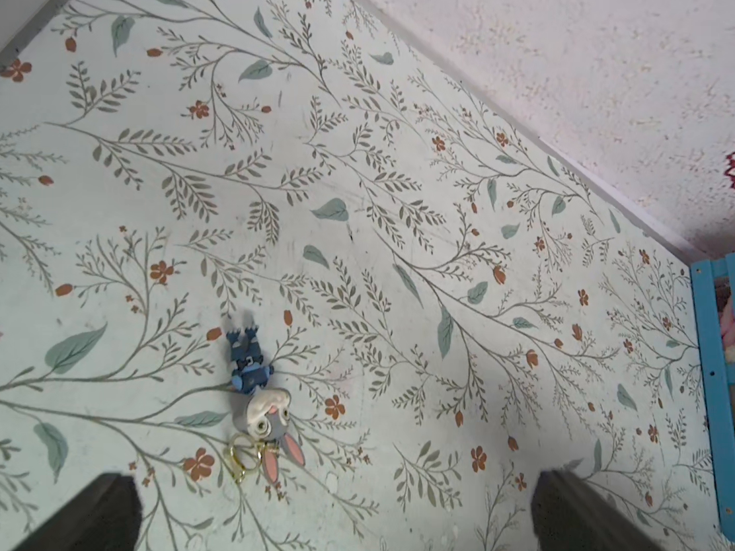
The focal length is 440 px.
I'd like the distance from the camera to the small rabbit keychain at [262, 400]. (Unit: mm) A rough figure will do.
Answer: 256 mm.
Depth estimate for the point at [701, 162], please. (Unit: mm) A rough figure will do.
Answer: 535 mm.
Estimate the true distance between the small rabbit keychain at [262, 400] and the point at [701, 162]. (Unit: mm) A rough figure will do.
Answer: 569 mm.
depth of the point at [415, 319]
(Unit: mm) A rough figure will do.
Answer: 361 mm.
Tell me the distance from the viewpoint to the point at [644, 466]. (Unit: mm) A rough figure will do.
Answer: 457 mm.
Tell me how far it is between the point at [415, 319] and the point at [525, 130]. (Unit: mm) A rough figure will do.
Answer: 284 mm.
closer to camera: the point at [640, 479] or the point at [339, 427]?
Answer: The point at [339, 427].
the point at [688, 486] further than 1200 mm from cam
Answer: No.
